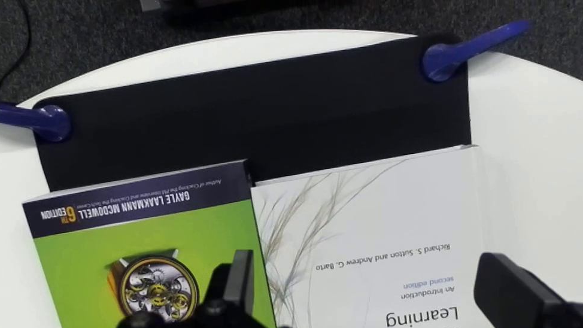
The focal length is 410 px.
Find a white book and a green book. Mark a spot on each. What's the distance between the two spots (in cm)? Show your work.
White book: at (370, 226), depth ~ 32.7 cm
Green book: at (136, 237), depth ~ 32.2 cm
Gap across the image ~ 18.5 cm
Depth gap = 32.7 - 32.2 = 0.5 cm
Distance = sqrt(gap across the image**2 + depth gap**2) = sqrt(18.5**2 + 0.5**2) = 18.5 cm
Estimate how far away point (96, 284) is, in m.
0.329
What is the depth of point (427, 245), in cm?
33.0
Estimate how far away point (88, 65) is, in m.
1.052
